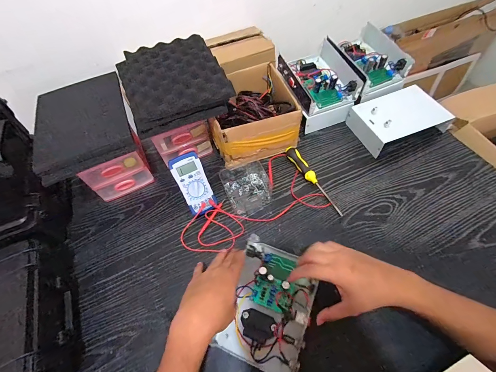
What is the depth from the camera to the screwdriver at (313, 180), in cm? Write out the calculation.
Edge pixels: (288, 147), (341, 216)
Real size parallel to the image plane: about 21.2 cm
Apparent size = sqrt((341 - 288)^2 + (216 - 147)^2) = 87 px
Focal length: about 250 px
Depth = focal length * real size / apparent size = 250 * 21.2 / 87 = 60.9 cm
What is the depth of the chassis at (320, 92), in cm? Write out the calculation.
Edge pixels: (279, 55), (311, 132)
Real size parallel to the image plane: about 23.2 cm
Apparent size = sqrt((311 - 279)^2 + (132 - 55)^2) = 83 px
Depth = focal length * real size / apparent size = 250 * 23.2 / 83 = 69.9 cm
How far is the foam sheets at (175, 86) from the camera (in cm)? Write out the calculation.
Edge pixels: (126, 97), (222, 67)
Real size parallel to the image plane: about 23.0 cm
Apparent size = sqrt((222 - 126)^2 + (97 - 67)^2) = 101 px
Depth = focal length * real size / apparent size = 250 * 23.0 / 101 = 56.9 cm
